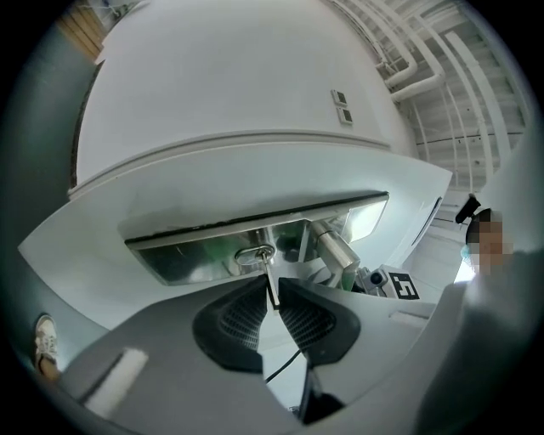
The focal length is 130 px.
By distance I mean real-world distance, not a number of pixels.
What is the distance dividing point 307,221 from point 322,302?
0.077 m

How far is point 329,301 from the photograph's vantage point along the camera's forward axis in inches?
2.41

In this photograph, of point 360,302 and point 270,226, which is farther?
point 270,226

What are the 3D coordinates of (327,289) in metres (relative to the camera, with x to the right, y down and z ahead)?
(0.037, 0.049, 0.074)

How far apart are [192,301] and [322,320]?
7.4 cm

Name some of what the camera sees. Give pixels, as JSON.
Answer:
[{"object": "steel lock plate", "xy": [196, 254]}, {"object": "thin key", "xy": [270, 287]}]

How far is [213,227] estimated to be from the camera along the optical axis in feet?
0.367

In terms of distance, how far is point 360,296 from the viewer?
0.060 meters

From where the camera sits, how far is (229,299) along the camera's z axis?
2.61 inches

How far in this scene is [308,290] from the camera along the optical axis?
0.243 feet

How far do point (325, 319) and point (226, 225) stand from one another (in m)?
0.103

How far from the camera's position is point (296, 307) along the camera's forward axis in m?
0.077

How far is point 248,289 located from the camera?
8.0 cm

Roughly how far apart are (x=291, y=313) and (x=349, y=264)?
74 millimetres

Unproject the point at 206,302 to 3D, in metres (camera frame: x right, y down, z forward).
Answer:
(-0.036, 0.049, 0.059)

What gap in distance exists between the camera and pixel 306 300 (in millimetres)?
68
